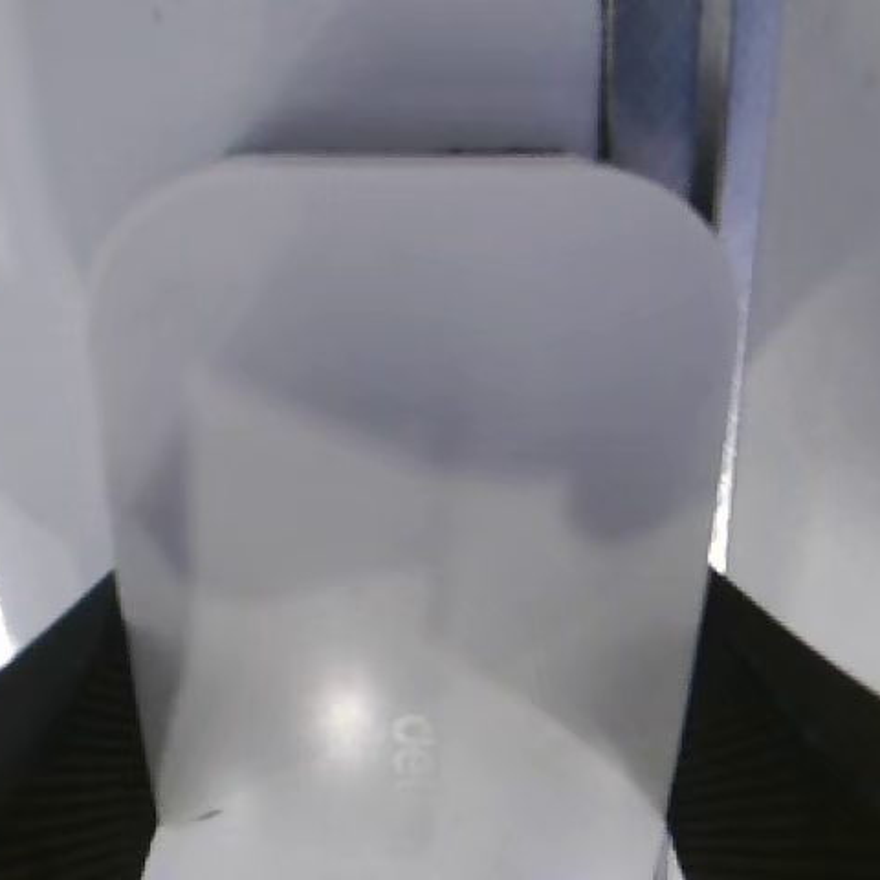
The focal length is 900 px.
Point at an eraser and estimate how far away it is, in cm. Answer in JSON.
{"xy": [415, 530], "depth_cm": 9.5}
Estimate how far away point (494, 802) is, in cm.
10.7
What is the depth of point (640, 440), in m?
0.091
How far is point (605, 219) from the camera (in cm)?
8.4
